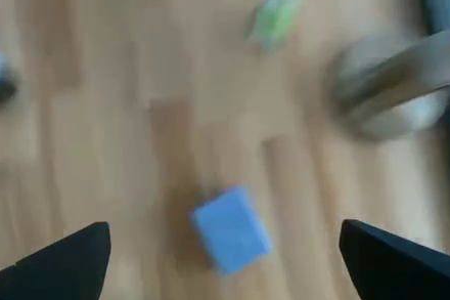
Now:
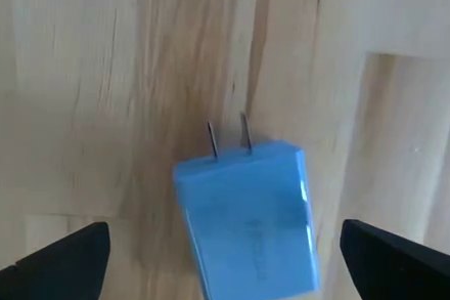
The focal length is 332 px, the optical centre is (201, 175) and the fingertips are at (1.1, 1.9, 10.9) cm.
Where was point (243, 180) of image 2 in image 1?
[222, 208]
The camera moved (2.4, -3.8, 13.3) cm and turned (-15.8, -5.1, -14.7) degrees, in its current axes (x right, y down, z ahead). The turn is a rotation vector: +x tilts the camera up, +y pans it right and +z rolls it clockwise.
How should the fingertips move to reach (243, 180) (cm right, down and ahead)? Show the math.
Match in image 1: (222, 208)
Lens distortion: small
Corrected for the turn = (222, 208) rotated by (15.8, 5.1, 14.7) degrees = (255, 125)
Disparity in y = 125 - 180 = -55 px
Pixels from centre = 125 - 175 = -50 px
Depth = (focal length · move down - pixels from centre · move ahead) / disparity = (332 · (-3.8) - (-50) · 13.3) / (-55) = (-1261.6 - (-665)) / (-55) = -596.6 / (-55) = 10.8 cm
Right of the camera = (x - centre x) · depth / focal length = (243 - 201) · 10.8 / 332 = 1.4 cm
Down from the camera = (y - centre y) · depth / focal length = (180 - 175) · 10.8 / 332 = 0.2 cm
From the fingertips = (right, down, depth) - fingertips = (1.4, 0.2, 10.8) - (1.1, 1.9, 10.9) = (0.3, -1.7, -0.1) cm
Would closing now pinch that exact spot? maybe
